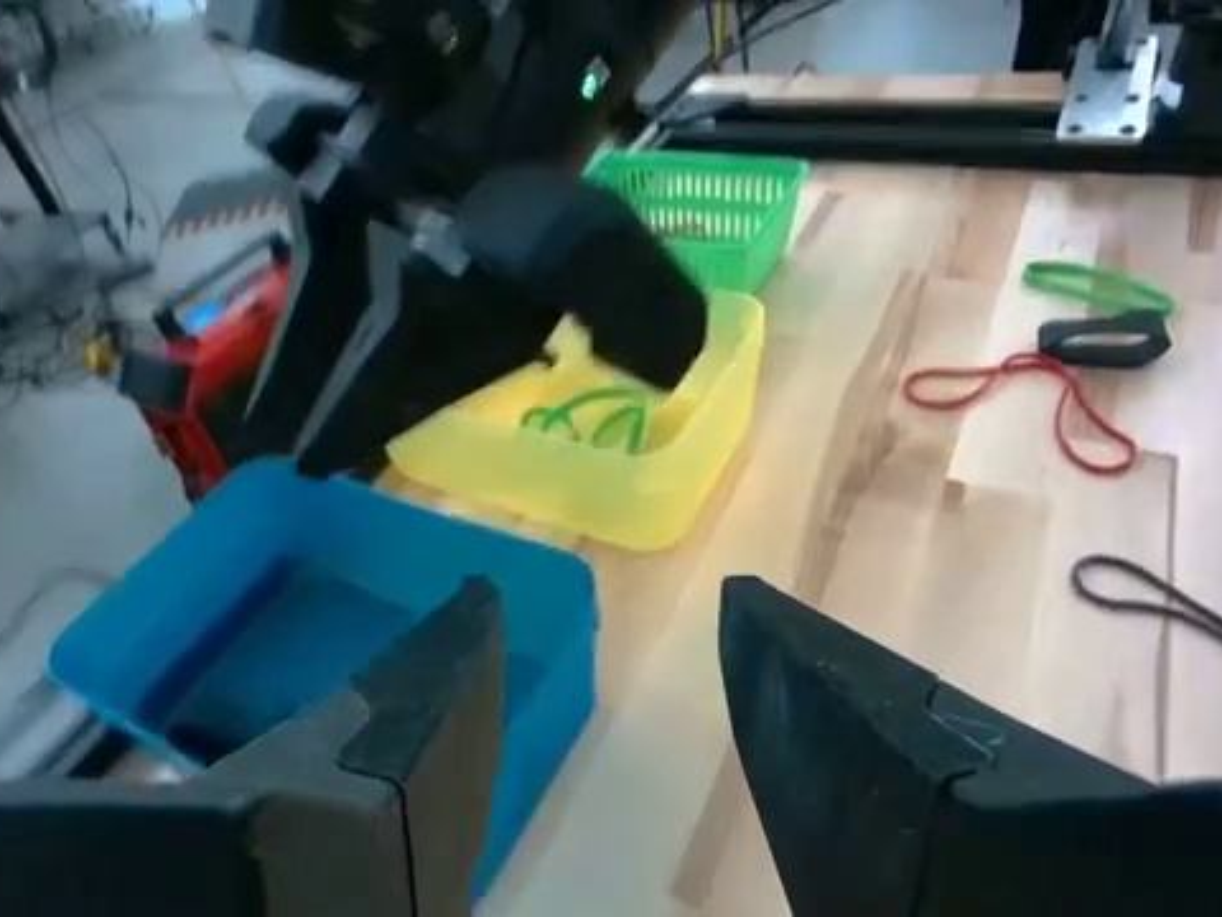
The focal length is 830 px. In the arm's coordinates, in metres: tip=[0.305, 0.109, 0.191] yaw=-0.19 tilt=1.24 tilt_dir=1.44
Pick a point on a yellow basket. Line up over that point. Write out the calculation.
Yellow basket: at (625, 497)
Going straight down, the gripper lands: below the picture
Gap right in the picture ≈ -0.002 m
Gap up in the picture ≈ 0.190 m
Picture right, in the arm's axes = (cos(yaw), sin(yaw)) = (cos(-0.19), sin(-0.19)) = (0.982, -0.189)
Picture up, in the arm's axes = (-sin(yaw), cos(yaw)) = (0.189, 0.982)
Move = gap right × picture right + gap up × picture up = -0.002 × (0.982, -0.189) + 0.190 × (0.189, 0.982) = (0.034, 0.187) m
New position = tip + move = (0.305, 0.109) + (0.034, 0.187) = (0.339, 0.296) m
Distance to move = √(0.034² + 0.187²) = 0.190 m
Already lined up (within 0.02 m)? 0.190 ≥ 0.02, so no
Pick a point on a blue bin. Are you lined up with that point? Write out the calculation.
Blue bin: at (309, 564)
Going straight down, the gripper lands: below the picture
Gap right in the picture ≈ -0.158 m
Gap up in the picture ≈ 0.209 m
Picture right, in the arm's axes = (cos(yaw), sin(yaw)) = (cos(-0.19), sin(-0.19)) = (0.982, -0.189)
Picture up, in the arm's axes = (-sin(yaw), cos(yaw)) = (0.189, 0.982)
Move = gap right × picture right + gap up × picture up = -0.158 × (0.982, -0.189) + 0.209 × (0.189, 0.982) = (-0.116, 0.235) m
New position = tip + move = (0.305, 0.109) + (-0.116, 0.235) = (0.189, 0.344) m
Distance to move = √((-0.116)² + 0.235²) = 0.262 m
Lined up (within 0.02 m)? 0.262 ≥ 0.02, so no
